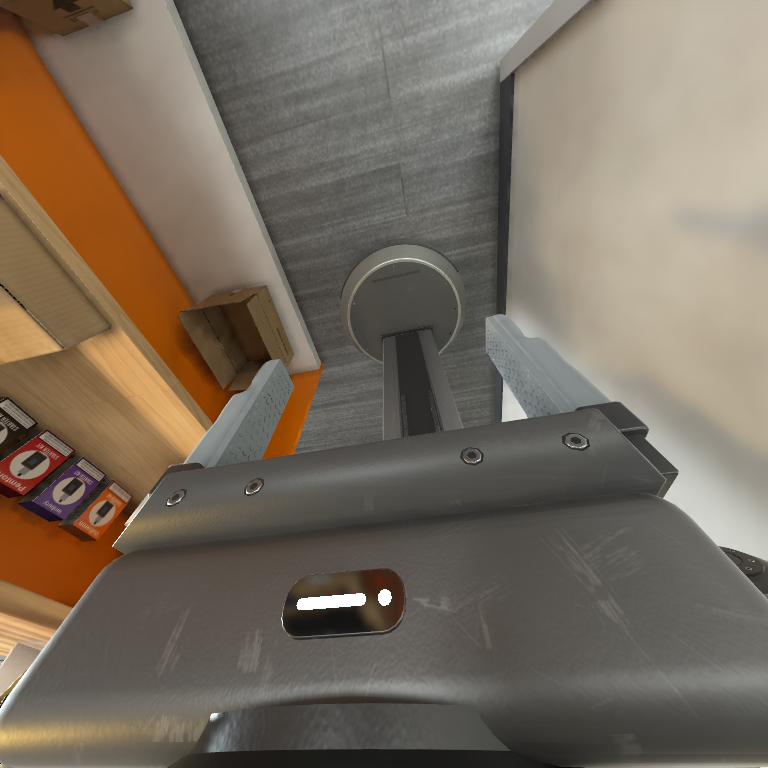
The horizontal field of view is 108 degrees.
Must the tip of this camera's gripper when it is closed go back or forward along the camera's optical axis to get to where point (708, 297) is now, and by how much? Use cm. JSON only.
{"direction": "forward", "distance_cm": 27.9}

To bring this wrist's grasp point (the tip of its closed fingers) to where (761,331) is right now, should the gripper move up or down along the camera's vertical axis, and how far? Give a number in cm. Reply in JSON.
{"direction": "up", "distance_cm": 5.5}

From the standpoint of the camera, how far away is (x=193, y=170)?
1.02 m

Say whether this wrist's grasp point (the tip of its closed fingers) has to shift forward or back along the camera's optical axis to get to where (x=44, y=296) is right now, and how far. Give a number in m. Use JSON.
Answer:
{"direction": "forward", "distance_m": 0.260}

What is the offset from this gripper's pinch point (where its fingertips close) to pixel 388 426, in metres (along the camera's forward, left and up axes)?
(0.601, -0.013, -0.133)

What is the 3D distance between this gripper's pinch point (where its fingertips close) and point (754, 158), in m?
0.58

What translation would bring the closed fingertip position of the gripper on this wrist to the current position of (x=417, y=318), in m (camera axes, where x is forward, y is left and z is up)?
(1.017, -0.143, 0.262)

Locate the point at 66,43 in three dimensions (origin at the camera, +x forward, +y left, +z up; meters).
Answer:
(0.842, 0.971, 1.042)

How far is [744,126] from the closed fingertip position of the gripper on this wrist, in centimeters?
59.5

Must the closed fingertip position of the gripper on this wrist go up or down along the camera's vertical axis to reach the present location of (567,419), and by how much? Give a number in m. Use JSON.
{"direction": "down", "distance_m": 0.024}

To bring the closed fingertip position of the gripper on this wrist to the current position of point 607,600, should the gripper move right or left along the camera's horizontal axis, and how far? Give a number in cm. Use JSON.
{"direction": "right", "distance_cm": 3.0}

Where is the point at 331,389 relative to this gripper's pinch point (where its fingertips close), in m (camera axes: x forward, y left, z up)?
(1.549, 0.324, -0.050)

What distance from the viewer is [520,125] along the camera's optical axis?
0.89 m

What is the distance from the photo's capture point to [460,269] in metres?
1.30

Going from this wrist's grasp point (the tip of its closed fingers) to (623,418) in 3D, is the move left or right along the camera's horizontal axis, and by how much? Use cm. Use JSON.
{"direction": "right", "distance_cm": 6.3}

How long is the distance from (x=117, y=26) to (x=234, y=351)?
1.07 m

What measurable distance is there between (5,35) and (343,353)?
1.41 metres

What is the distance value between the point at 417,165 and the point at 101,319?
3.725 feet

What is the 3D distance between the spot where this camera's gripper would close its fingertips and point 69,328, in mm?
576

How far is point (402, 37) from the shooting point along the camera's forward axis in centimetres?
88.7
